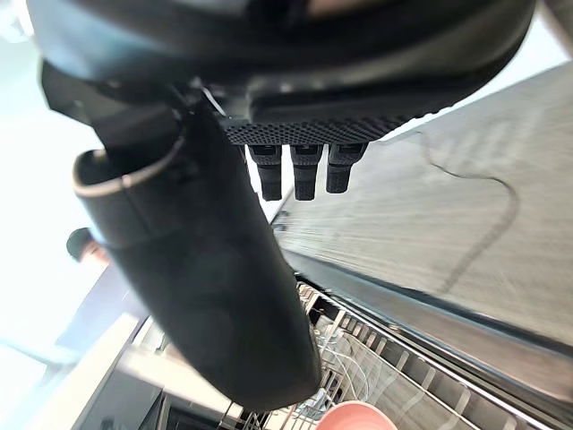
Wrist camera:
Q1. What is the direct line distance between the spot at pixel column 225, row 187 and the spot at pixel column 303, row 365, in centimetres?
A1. About 4.7 centimetres.

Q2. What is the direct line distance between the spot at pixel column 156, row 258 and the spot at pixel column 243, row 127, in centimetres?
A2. About 4.8 centimetres.

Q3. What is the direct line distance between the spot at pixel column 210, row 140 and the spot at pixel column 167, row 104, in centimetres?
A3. About 0.9 centimetres.

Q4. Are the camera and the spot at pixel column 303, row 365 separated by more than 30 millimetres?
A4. Yes.

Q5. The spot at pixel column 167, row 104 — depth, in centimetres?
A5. About 4.6 centimetres.

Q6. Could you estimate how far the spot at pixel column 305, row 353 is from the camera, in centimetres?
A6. About 6.6 centimetres.

